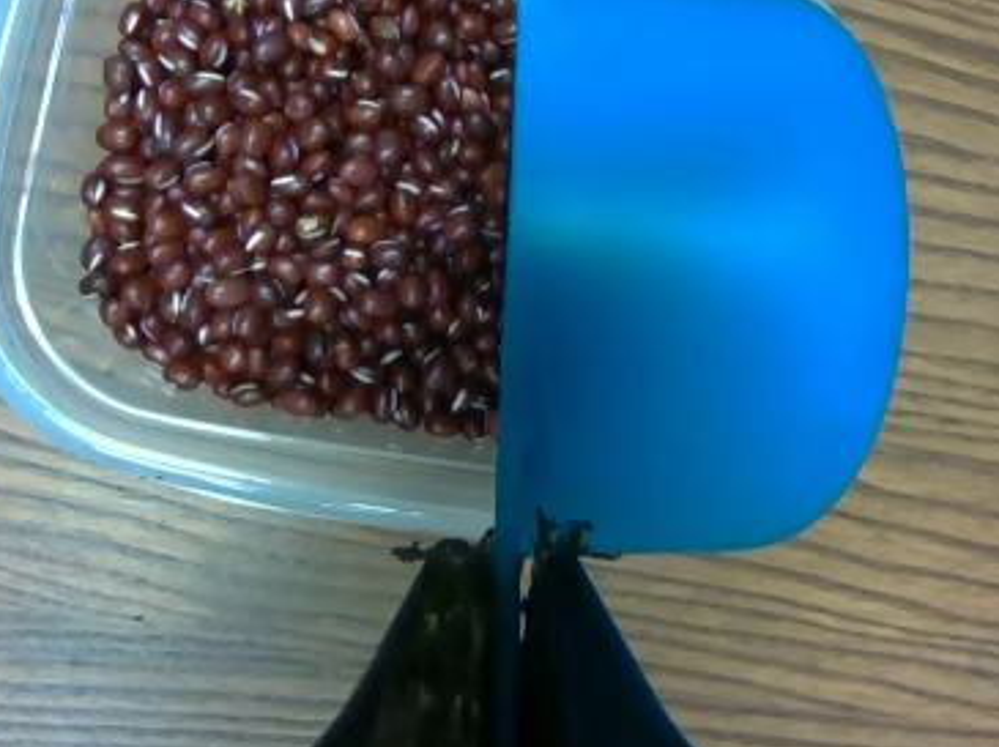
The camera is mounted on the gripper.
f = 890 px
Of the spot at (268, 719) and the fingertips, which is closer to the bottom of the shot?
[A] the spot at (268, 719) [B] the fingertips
[A]
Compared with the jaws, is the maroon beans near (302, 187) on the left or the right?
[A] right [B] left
[B]
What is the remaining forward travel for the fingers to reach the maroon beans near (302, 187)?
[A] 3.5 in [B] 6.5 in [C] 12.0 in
[A]
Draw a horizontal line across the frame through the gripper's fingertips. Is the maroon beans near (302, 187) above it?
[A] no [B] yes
[B]
